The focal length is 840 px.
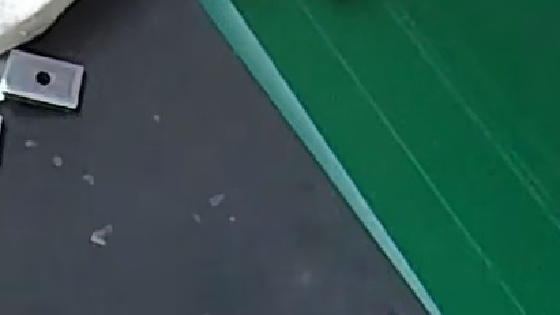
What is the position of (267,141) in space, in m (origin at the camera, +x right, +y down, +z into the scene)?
(-0.005, -0.006, 0.325)

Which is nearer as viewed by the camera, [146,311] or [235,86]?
[146,311]

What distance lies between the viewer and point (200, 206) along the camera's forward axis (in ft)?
1.018

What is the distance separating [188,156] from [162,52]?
49 millimetres

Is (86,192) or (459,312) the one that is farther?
(459,312)

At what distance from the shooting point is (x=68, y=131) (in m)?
0.324

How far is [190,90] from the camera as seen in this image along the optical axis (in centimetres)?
33.4

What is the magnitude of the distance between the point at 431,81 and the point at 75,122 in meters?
0.157

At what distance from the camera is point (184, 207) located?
31.0 centimetres

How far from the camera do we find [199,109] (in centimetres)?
32.9

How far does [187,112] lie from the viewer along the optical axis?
0.328 metres

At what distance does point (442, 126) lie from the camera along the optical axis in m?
0.365

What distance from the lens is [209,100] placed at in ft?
1.087

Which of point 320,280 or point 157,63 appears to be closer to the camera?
point 320,280

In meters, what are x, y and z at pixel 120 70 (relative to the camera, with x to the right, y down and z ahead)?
(-0.064, -0.035, 0.338)

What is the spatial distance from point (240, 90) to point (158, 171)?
1.87 inches

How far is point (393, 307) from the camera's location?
11.41 inches

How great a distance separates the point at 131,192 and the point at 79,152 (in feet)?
0.087

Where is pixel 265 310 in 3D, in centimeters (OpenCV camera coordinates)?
(-0.5, 5.3, 29.0)

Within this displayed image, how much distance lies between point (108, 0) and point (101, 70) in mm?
32
